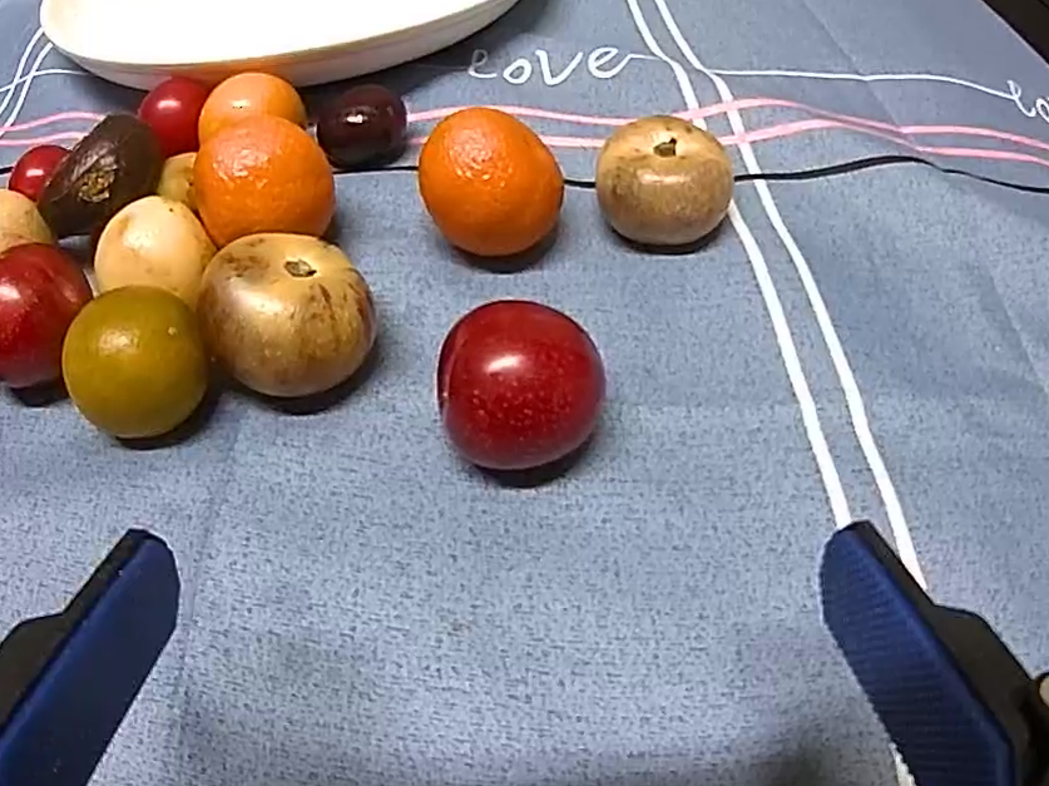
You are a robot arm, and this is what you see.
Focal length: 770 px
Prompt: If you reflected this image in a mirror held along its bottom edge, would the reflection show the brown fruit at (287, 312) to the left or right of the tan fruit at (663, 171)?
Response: left

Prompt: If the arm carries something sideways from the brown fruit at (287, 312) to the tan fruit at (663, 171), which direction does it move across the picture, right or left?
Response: right

